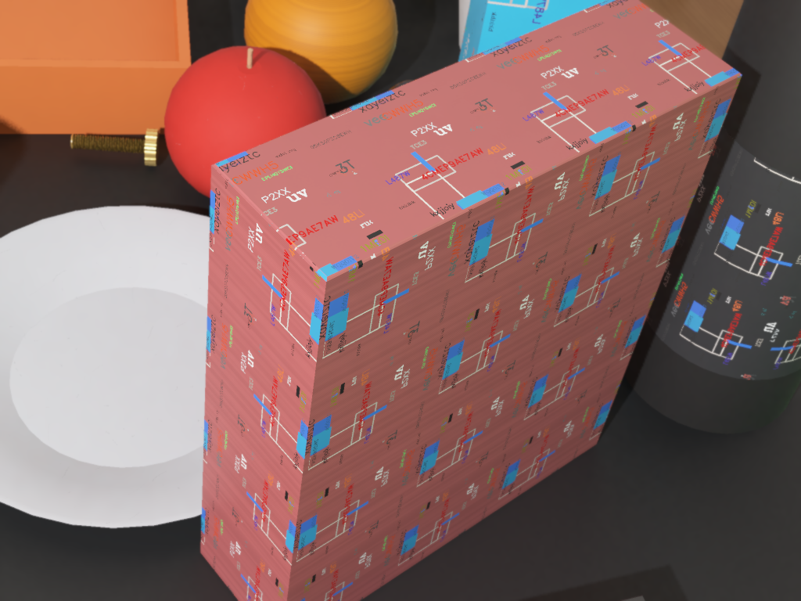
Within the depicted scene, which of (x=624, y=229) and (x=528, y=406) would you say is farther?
(x=528, y=406)

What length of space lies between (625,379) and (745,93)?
0.175 m

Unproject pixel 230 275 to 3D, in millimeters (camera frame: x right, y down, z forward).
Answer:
(-52, -8, 401)

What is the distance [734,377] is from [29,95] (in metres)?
0.377

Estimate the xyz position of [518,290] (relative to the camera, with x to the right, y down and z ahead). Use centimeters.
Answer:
(3.9, -0.3, 43.8)

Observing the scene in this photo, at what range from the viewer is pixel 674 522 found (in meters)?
0.574

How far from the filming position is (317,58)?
0.687 meters

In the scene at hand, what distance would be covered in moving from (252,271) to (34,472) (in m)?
0.199

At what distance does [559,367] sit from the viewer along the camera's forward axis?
1.663 feet

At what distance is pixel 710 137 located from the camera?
0.460m

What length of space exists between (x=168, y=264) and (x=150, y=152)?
0.251 ft

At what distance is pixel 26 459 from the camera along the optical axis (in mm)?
542

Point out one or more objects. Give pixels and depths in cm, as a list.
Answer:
- plate (104, 366): 58.8 cm

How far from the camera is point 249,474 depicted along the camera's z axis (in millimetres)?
456

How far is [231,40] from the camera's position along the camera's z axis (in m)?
0.767

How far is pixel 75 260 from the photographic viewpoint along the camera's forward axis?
61.9cm

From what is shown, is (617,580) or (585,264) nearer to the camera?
(585,264)

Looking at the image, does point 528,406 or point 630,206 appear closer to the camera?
point 630,206
